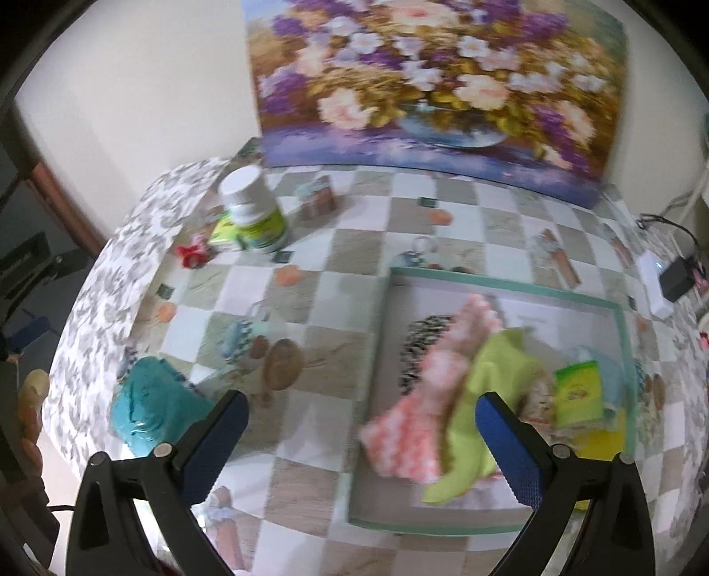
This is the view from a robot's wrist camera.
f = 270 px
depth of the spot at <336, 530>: 7.1 in
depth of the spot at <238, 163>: 16.4 in
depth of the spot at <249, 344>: 10.6 in
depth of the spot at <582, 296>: 9.0 in
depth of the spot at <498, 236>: 12.0 in
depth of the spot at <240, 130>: 17.5 in
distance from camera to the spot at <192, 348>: 10.7 in
